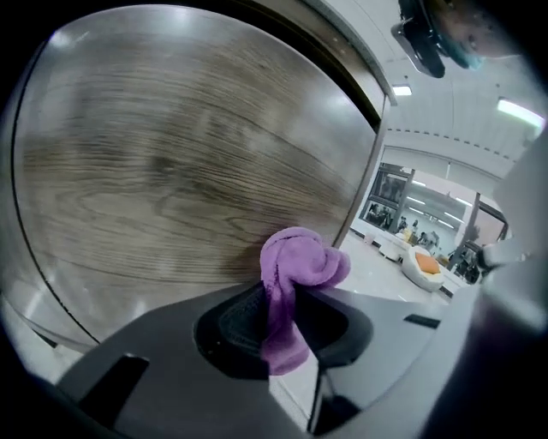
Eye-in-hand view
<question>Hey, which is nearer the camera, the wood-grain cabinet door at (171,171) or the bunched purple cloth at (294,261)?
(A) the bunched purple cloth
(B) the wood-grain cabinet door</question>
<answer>(B)</answer>
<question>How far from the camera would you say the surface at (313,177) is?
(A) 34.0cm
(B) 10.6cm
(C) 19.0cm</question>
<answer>(B)</answer>
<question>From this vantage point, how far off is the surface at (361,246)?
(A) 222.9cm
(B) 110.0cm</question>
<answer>(A)</answer>
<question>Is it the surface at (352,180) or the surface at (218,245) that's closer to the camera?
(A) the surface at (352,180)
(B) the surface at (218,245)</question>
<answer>(B)</answer>
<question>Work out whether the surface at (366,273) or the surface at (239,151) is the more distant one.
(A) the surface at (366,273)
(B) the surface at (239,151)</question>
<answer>(A)</answer>
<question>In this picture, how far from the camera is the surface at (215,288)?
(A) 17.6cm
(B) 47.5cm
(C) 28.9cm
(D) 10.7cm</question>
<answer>(D)</answer>
